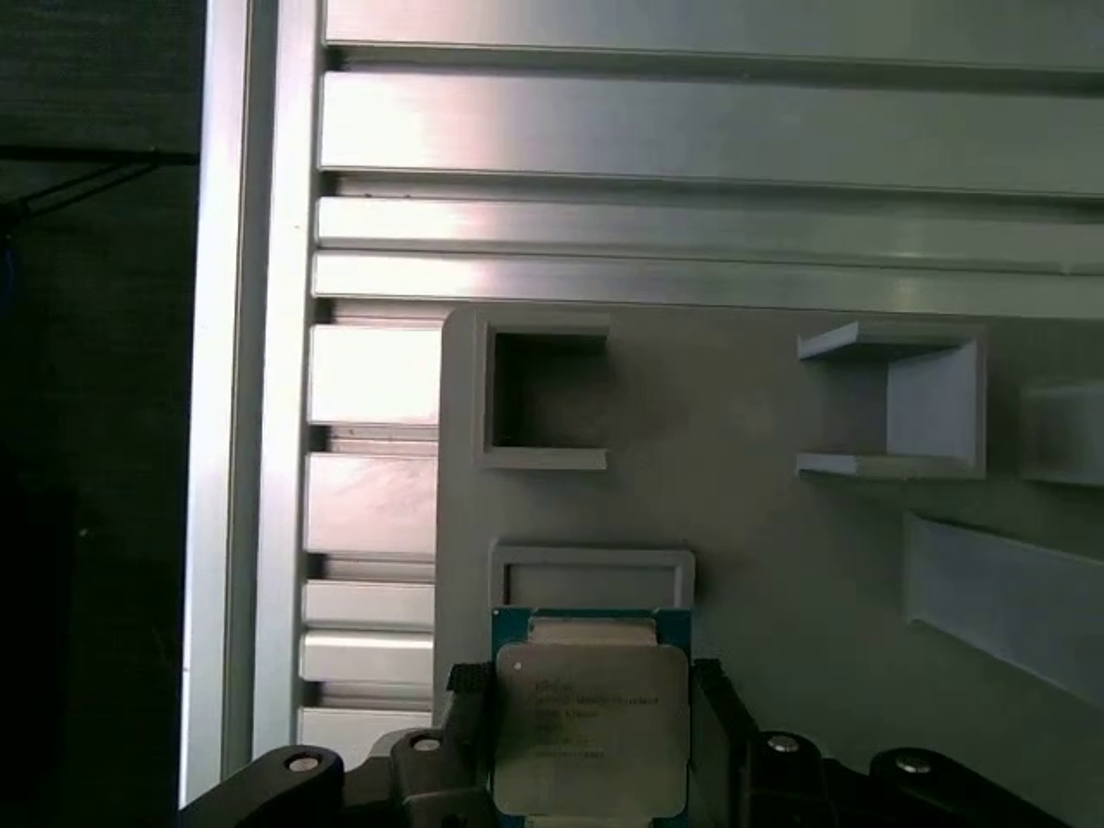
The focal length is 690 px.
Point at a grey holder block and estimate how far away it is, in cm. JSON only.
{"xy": [903, 380], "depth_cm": 19.8}
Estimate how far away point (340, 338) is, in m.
0.214
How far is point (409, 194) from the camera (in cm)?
21.7
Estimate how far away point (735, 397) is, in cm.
20.7
